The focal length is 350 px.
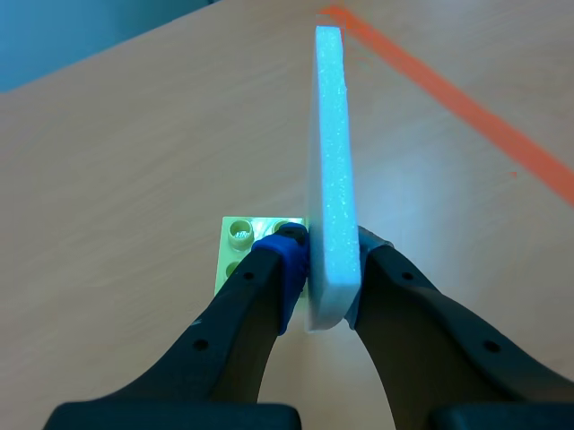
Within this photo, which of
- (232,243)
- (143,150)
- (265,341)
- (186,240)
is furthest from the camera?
(143,150)

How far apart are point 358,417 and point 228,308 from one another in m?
0.13

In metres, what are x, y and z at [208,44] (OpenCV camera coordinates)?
(-0.083, -0.181, 0.358)

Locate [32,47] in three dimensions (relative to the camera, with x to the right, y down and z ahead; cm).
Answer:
(-44.5, -30.3, 60.5)

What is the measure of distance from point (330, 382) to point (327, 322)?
9.4cm

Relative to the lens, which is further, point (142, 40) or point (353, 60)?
point (142, 40)

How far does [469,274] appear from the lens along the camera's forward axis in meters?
0.20

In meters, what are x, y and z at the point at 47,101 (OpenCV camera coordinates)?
(-0.244, -0.121, 0.351)

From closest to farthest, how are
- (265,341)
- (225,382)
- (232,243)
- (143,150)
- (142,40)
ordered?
1. (225,382)
2. (265,341)
3. (232,243)
4. (143,150)
5. (142,40)

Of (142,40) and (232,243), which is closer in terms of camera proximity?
(232,243)

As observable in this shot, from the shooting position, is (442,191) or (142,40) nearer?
(442,191)

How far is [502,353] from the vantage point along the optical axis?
0.07m

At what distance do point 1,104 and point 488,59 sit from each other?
46.6 cm

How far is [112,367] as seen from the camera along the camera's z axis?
202mm

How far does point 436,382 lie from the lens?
7.6 cm

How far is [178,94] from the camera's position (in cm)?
32.2

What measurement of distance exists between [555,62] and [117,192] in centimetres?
35.4

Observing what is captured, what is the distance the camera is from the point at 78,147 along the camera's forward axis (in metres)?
0.31

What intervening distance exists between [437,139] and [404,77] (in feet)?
0.23

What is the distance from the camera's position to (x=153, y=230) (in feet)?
0.81

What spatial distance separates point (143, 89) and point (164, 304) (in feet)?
0.73

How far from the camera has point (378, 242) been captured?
108mm

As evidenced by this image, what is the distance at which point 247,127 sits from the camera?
286 mm
